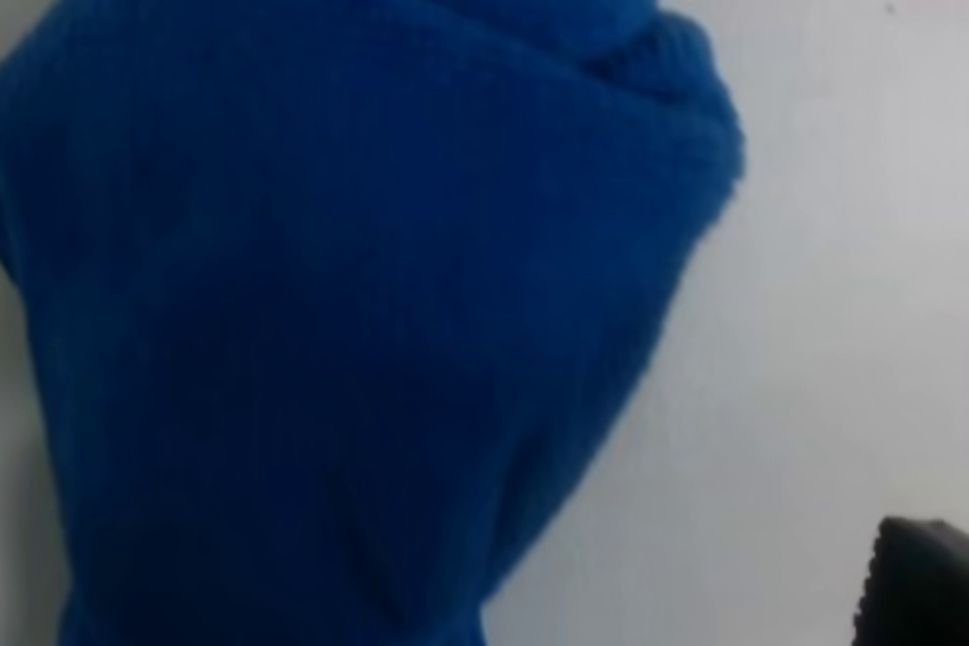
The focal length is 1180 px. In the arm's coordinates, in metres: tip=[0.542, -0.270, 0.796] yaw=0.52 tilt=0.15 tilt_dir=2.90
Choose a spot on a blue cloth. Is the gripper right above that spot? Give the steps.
Blue cloth: at (346, 332)
Where the gripper would land: (373, 607)
Offset right in the picture ≈ -0.003 m
Offset up in the picture ≈ 0.033 m
Picture right, in the arm's axes = (cos(yaw), sin(yaw)) = (cos(0.52), sin(0.52)) = (0.868, 0.497)
Picture up, in the arm's axes = (-sin(yaw), cos(yaw)) = (-0.497, 0.868)
Move = offset right · picture right + offset up · picture up = -0.003 · (0.868, 0.497) + 0.033 · (-0.497, 0.868) = (-0.019, 0.027) m
New position = tip + move = (0.542, -0.270) + (-0.019, 0.027) = (0.523, -0.243) m
Distance to move = √((-0.019)² + 0.027²) = 0.033 m
Lined up (within 0.02 m)? 0.033 ≥ 0.02, so no
